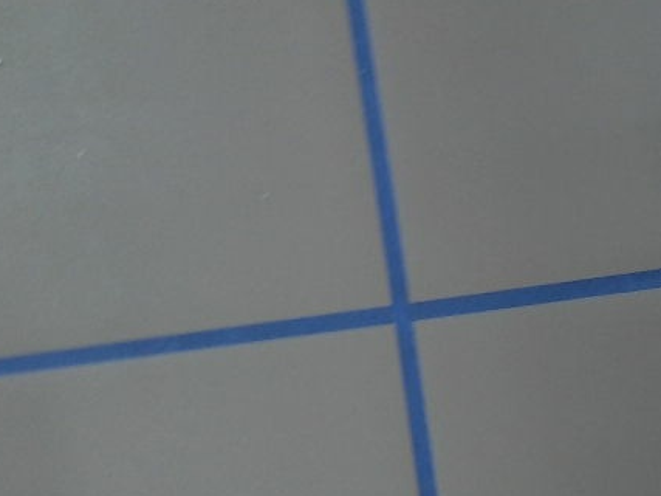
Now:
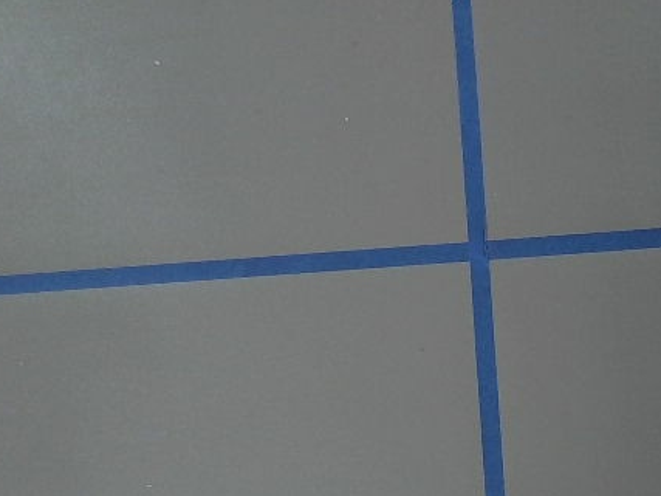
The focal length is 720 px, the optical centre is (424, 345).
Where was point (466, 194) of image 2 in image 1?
[387, 259]
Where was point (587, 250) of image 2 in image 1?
[507, 305]
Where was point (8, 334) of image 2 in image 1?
out of view
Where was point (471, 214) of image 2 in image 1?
[393, 278]
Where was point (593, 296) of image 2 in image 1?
[516, 350]
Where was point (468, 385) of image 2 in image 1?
[401, 444]
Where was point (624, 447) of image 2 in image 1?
[557, 495]
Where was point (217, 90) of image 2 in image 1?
[141, 175]
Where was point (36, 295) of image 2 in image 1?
out of view
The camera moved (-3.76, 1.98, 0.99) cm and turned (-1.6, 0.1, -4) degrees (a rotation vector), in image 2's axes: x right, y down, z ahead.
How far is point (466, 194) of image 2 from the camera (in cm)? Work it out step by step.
Match in image 1: (387, 259)
Lens distortion: small
Corrected for the turn = (387, 259) rotated by (1.6, -0.1, 4) degrees = (392, 236)
Parallax in x = 392 − 466 = -74 px
Pixels from centre = 392 − 424 = -32 px
Depth = (focal length × move right − pixels from centre × move ahead) ÷ parallax = (720 × (-3.76) − (-32) × 0.99) ÷ (-74) = (-2707.2 − (-31.68)) ÷ (-74) = -2675.52 ÷ (-74) = 36.2 cm
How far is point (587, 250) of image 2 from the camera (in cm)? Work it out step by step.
Match in image 1: (507, 305)
Lens distortion: small
Corrected for the turn = (507, 305) rotated by (1.6, -0.1, 4) degrees = (509, 291)
Parallax in x = 509 − 587 = -78 px
Pixels from centre = 509 − 424 = 85 px
Depth = (focal length × move right − pixels from centre × move ahead) ÷ parallax = (720 × (-3.76) − 85 × 0.99) ÷ (-78) = (-2707.2 − 84.15) ÷ (-78) = -2791.35 ÷ (-78) = 35.8 cm
